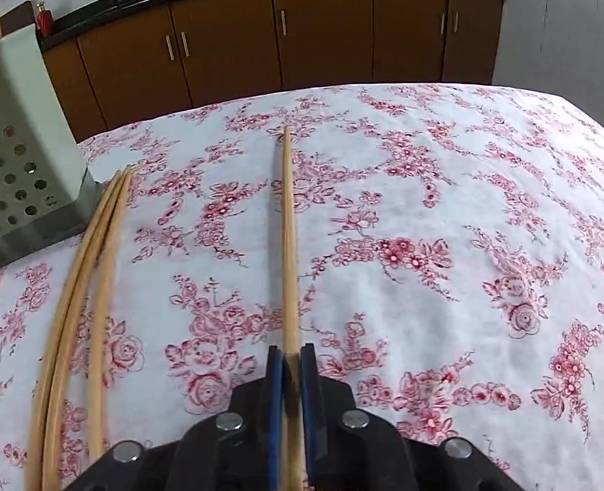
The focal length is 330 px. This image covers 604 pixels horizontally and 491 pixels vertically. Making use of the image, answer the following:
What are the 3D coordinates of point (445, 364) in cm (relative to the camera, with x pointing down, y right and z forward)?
(4.6, 5.8, 11.8)

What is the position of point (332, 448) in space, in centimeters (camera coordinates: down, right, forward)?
(4.8, 0.8, 6.9)

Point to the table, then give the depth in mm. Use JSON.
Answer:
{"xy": [509, 247], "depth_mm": 159}

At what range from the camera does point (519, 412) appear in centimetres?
10.0

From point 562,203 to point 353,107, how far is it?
7.59 inches

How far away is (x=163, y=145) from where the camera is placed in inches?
9.96

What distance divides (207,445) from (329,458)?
0.029 meters

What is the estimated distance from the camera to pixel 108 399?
111 millimetres

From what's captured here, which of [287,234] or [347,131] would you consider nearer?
[287,234]

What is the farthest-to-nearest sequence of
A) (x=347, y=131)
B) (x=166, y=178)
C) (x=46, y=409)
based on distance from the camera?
(x=347, y=131)
(x=166, y=178)
(x=46, y=409)

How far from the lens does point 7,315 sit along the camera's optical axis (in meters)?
0.140

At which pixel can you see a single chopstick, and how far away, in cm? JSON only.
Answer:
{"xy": [289, 247], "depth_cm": 16.2}

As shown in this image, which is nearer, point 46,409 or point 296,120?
point 46,409

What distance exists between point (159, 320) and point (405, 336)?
0.108 metres

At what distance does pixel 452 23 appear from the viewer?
3.787 ft

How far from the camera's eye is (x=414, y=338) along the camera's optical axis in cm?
12.7

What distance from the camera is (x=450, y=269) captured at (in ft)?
0.496

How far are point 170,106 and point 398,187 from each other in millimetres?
1250

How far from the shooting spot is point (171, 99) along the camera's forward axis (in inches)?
45.30
